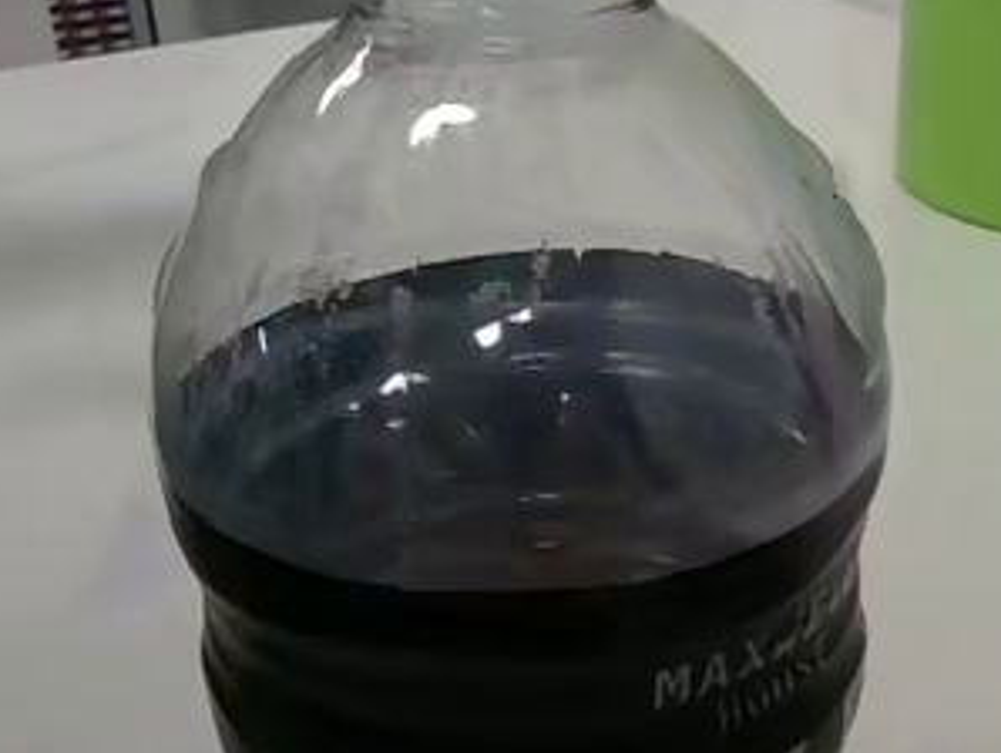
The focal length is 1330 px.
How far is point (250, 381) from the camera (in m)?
0.102
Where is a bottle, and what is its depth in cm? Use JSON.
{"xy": [522, 448], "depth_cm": 9.8}
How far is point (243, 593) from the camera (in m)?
0.108
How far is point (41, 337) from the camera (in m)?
0.427
